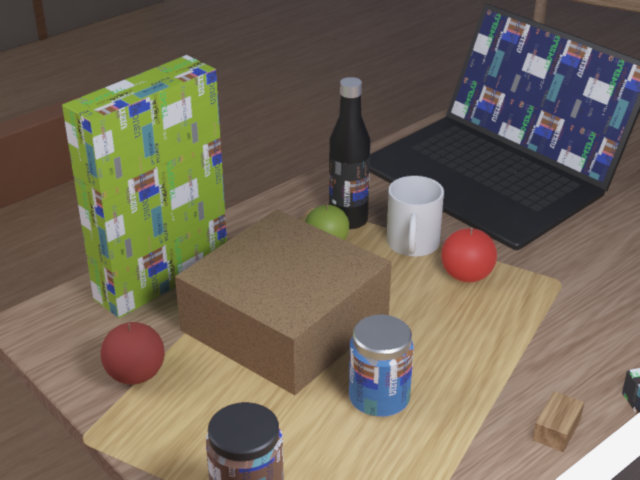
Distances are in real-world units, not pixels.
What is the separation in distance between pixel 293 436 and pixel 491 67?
823 millimetres

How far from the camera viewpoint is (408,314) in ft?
4.65

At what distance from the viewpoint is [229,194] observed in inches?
120.02

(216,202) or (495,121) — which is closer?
(216,202)

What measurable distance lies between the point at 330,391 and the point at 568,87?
2.291ft

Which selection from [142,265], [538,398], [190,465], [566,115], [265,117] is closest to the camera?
[190,465]

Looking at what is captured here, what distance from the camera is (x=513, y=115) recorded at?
1756mm

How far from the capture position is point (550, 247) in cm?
154.5

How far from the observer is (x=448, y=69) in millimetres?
3711

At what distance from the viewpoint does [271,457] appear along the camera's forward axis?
3.470 feet

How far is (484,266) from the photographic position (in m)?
1.44

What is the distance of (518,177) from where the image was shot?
5.511 ft

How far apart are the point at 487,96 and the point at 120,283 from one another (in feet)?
2.44

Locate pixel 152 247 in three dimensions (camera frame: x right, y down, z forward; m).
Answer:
(-0.224, 0.010, 1.401)

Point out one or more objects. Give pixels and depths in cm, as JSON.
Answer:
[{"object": "block", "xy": [558, 421], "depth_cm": 121.3}, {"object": "box", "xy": [282, 298], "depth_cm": 129.9}]

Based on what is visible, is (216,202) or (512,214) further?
(512,214)

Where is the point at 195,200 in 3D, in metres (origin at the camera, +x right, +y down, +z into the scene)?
(-0.169, -0.054, 1.423)

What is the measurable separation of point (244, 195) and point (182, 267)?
5.225ft
